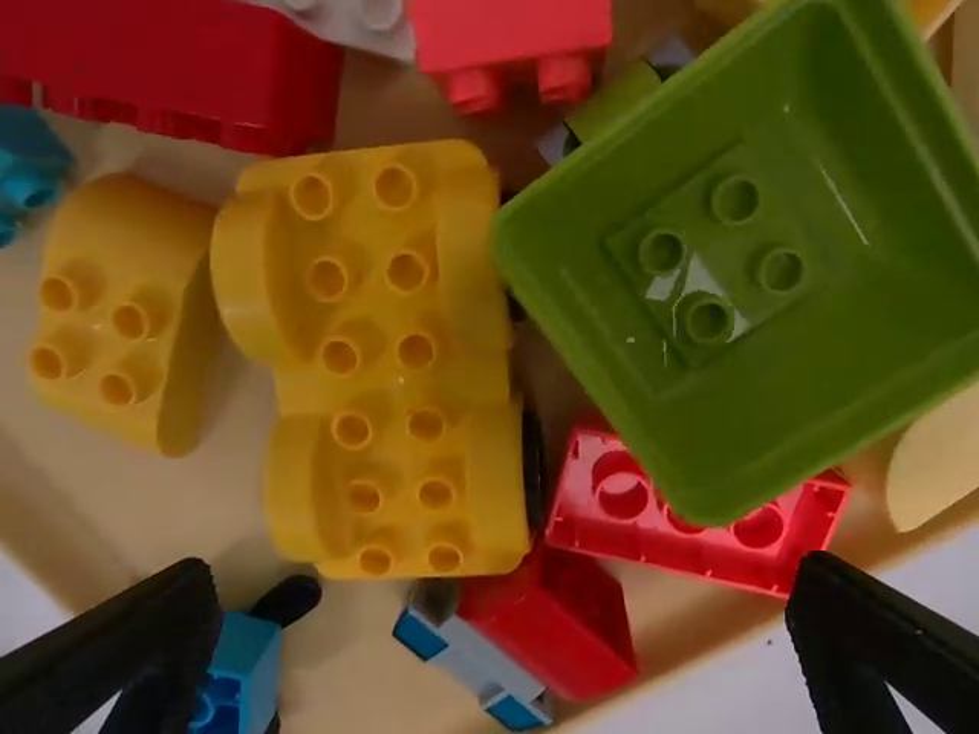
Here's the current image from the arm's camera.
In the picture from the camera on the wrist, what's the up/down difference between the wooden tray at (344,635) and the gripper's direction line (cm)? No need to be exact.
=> Down: 7 centimetres.
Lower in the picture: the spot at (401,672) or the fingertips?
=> The spot at (401,672).
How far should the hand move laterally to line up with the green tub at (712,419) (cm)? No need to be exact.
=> Right: 4 centimetres.
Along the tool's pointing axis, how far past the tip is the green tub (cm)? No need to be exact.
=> 3 centimetres.
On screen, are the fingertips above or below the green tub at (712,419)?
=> Below.
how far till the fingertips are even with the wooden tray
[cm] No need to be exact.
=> 5 centimetres.
